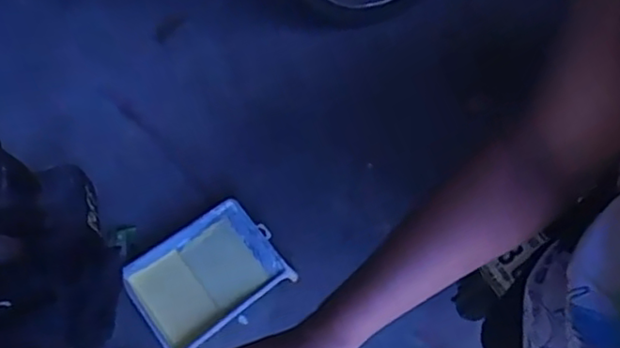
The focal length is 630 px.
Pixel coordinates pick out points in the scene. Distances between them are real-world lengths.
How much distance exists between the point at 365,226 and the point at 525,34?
67.6 cm

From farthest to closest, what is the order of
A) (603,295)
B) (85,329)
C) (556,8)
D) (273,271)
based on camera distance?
(556,8) > (273,271) > (85,329) > (603,295)

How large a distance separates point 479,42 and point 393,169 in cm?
41.6

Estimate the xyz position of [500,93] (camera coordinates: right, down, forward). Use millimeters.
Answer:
(527, -224, 1733)

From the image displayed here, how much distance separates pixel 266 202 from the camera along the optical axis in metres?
1.701

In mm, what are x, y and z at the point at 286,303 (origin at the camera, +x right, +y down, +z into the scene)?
(-55, 320, 1571)

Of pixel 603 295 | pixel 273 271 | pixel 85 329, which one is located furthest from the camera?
pixel 273 271

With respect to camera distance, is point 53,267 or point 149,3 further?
point 149,3

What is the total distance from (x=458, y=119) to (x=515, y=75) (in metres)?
0.192

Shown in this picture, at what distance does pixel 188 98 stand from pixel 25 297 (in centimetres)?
65.0

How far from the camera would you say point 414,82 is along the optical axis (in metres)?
1.769

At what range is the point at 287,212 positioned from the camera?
67.29 inches

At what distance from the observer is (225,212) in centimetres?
150.2

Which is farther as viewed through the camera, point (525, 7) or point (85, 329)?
point (525, 7)

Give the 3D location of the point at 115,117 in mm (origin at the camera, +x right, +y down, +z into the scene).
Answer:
(-490, -143, 1620)

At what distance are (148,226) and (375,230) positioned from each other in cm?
58.5

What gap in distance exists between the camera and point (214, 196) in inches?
64.88

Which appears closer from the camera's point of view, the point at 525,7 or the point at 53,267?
the point at 53,267

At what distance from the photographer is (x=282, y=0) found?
1607mm

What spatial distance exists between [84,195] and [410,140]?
0.861 meters

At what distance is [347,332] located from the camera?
1.719ft

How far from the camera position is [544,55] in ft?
5.531

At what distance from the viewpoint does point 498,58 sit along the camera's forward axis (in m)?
1.705
